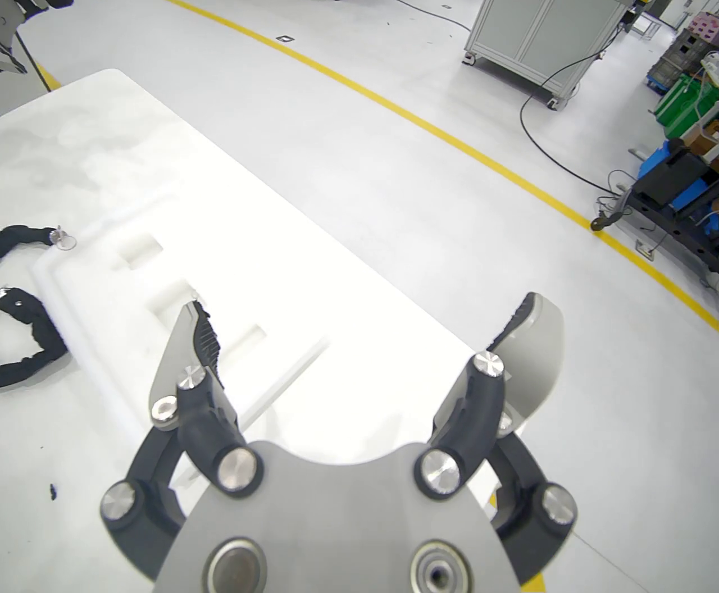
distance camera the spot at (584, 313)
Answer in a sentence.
The photo places the spot at (584, 313) at a depth of 1.14 meters.
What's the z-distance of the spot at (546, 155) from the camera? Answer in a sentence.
The spot at (546, 155) lies at roughly 1.70 meters from the camera.
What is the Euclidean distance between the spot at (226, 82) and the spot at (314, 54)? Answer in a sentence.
distance from the spot at (226, 82) to the spot at (314, 54) is roughly 0.75 meters
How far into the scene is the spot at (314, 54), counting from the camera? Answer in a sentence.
The distance from the camera to the spot at (314, 54) comes out to 1.93 meters.
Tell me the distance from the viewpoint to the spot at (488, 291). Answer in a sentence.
The distance from the camera to the spot at (488, 291) comes out to 1.12 meters.
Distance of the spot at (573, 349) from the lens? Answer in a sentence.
The camera sees the spot at (573, 349) at a depth of 1.04 meters.
